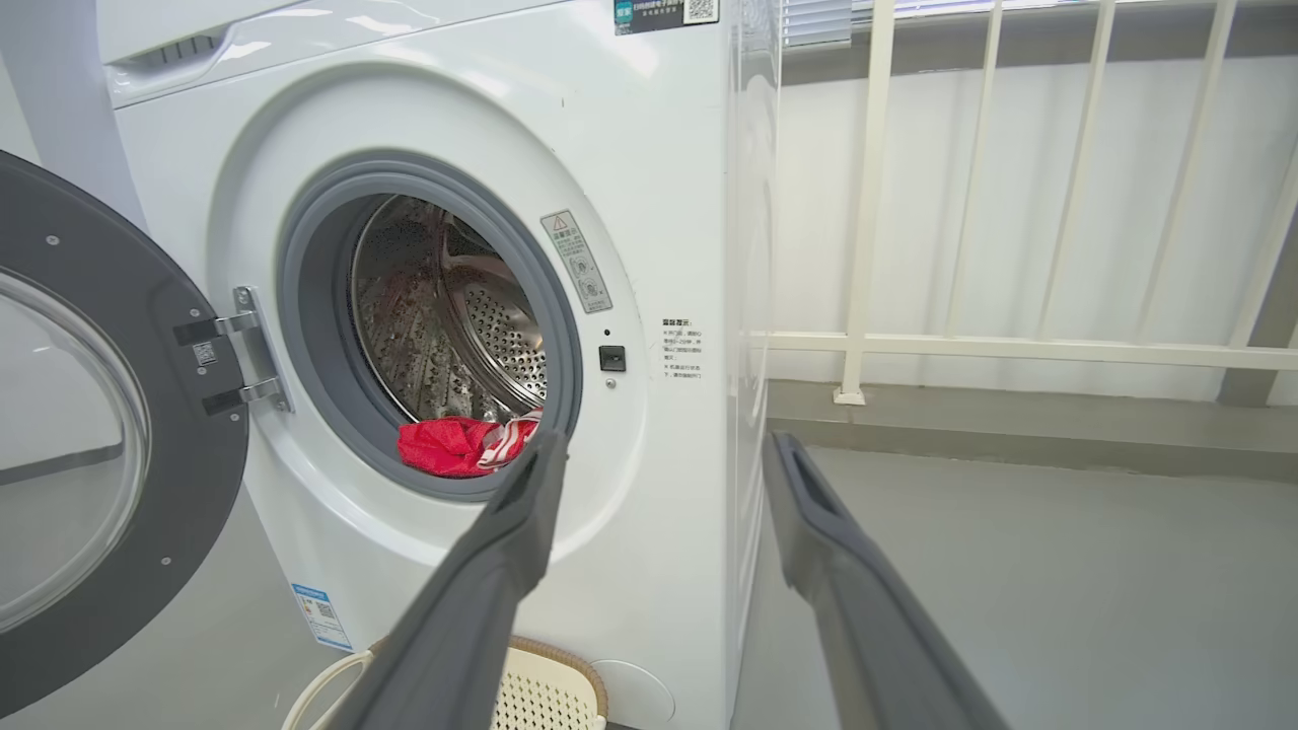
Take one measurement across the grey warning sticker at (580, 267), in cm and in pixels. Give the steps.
Actual size ≈ 8.3 cm
Endpoints: (554, 214), (602, 310)
Size in the image = √((602 - 554)² + (310 - 214)²) = 107 px
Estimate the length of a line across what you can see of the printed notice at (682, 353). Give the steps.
Actual size ≈ 4.7 cm
Endpoints: (682, 318), (682, 379)
Size in the image = 379 - 318 = 61 px
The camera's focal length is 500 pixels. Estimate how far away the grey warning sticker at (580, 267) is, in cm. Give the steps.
Depth = focal length · actual size / size in the image = 500 · 8.3 / 107 = 38.8 cm
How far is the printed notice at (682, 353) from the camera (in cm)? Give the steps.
Depth = focal length · actual size / size in the image = 500 · 4.7 / 61 = 38.5 cm
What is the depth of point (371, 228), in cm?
54.0
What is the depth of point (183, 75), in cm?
42.0
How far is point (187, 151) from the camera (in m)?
0.450
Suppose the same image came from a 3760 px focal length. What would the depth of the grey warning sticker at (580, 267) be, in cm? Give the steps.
Depth = focal length · actual size / size in the image = 3760 · 8.3 / 107 = 291.7 cm
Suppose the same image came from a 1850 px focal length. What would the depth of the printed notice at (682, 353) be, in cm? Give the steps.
Depth = focal length · actual size / size in the image = 1850 · 4.7 / 61 = 142.5 cm
